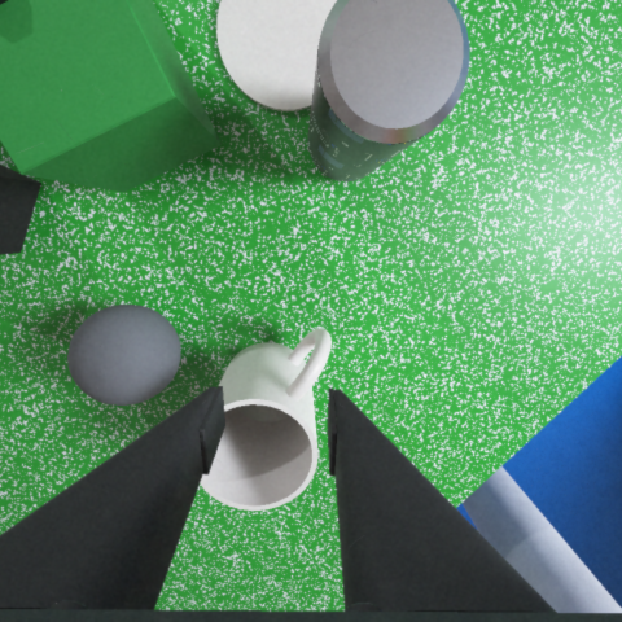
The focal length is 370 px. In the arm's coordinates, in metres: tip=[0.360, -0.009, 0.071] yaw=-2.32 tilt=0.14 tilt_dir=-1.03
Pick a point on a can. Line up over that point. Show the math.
Can: at (384, 80)
Going straight down, the gripper lands at: (288, 300)
Error right in the image ≈ 0.033 m
Error up in the image ≈ 0.104 m
Image right, in the arm's axes = (cos(yaw), sin(yaw)) = (cos(-2.32), sin(-2.32)) = (-0.681, -0.732)
Image up, in the arm's axes = (-sin(yaw), cos(yaw)) = (0.732, -0.681)
Move = error right × image right + error up × image up = 0.033 × (-0.681, -0.732) + 0.104 × (0.732, -0.681) = (0.054, -0.095) m
Goal = tip + move = (0.360, -0.009) + (0.054, -0.095) = (0.414, -0.104) m
Distance to move = √(0.054² + (-0.095)²) = 0.109 m
Already lined up (within 0.02 m)? 0.109 ≥ 0.02, so no
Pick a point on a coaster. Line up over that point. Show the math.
Coaster: at (272, 48)
Going straight down, the gripper lands at: (288, 300)
Error right in the image ≈ -0.012 m
Error up in the image ≈ 0.164 m
Image right, in the arm's axes = (cos(yaw), sin(yaw)) = (cos(-2.32), sin(-2.32)) = (-0.681, -0.732)
Image up, in the arm's axes = (-sin(yaw), cos(yaw)) = (0.732, -0.681)
Move = error right × image right + error up × image up = -0.012 × (-0.681, -0.732) + 0.164 × (0.732, -0.681) = (0.128, -0.103) m
Goal = tip + move = (0.360, -0.009) + (0.128, -0.103) = (0.488, -0.112) m
Distance to move = √(0.128² + (-0.103)²) = 0.164 m
Already lined up (within 0.02 m)? 0.164 ≥ 0.02, so no
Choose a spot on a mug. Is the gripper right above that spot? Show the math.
Mug: at (267, 436)
Going straight down, the gripper lands at: (288, 300)
Error right in the image ≈ -0.015 m
Error up in the image ≈ -0.100 m
Image right, in the arm's axes = (cos(yaw), sin(yaw)) = (cos(-2.32), sin(-2.32)) = (-0.681, -0.732)
Image up, in the arm's axes = (-sin(yaw), cos(yaw)) = (0.732, -0.681)
Move = error right × image right + error up × image up = -0.015 × (-0.681, -0.732) + (-0.100) × (0.732, -0.681) = (-0.063, 0.079) m
Goal = tip + move = (0.360, -0.009) + (-0.063, 0.079) = (0.297, 0.070) m
Distance to move = √((-0.063)² + 0.079²) = 0.101 m
Lined up (within 0.02 m)? 0.101 ≥ 0.02, so no
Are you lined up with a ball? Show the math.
Ball: at (125, 354)
Going straight down, the gripper lands at: (288, 300)
Error right in the image ≈ -0.094 m
Error up in the image ≈ -0.022 m
Image right, in the arm's axes = (cos(yaw), sin(yaw)) = (cos(-2.32), sin(-2.32)) = (-0.681, -0.732)
Image up, in the arm's axes = (-sin(yaw), cos(yaw)) = (0.732, -0.681)
Move = error right × image right + error up × image up = -0.094 × (-0.681, -0.732) + (-0.022) × (0.732, -0.681) = (0.048, 0.084) m
Goal = tip + move = (0.360, -0.009) + (0.048, 0.084) = (0.408, 0.075) m
Distance to move = √(0.048² + 0.084²) = 0.097 m
Lined up (within 0.02 m)? 0.097 ≥ 0.02, so no
